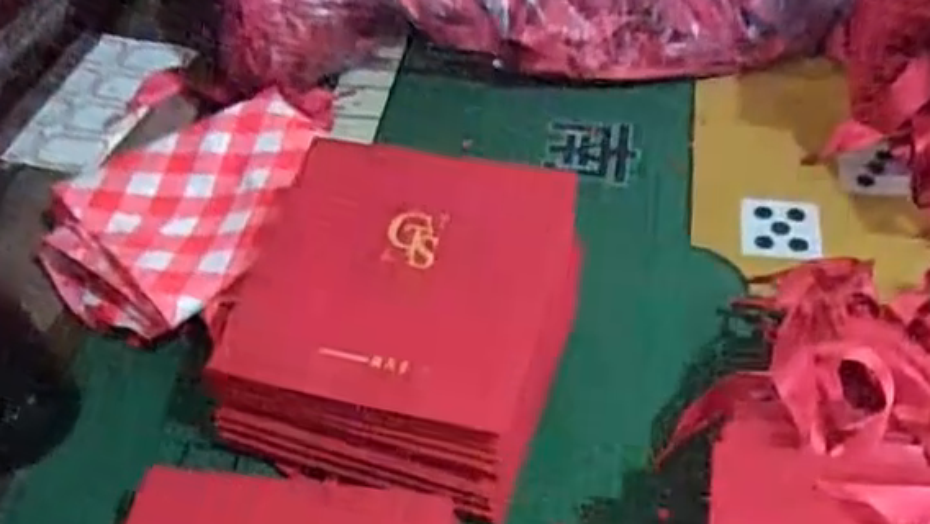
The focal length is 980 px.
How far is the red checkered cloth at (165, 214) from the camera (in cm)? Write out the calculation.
Endpoints: (44, 270), (325, 129)
Actual size ~ 18.4 cm
Size in pixels = sqrt((325 - 44)**2 + (270 - 129)**2) = 314 px
Depth = focal length * actual size / size in pixels = 980 * 18.4 / 314 = 57.4 cm
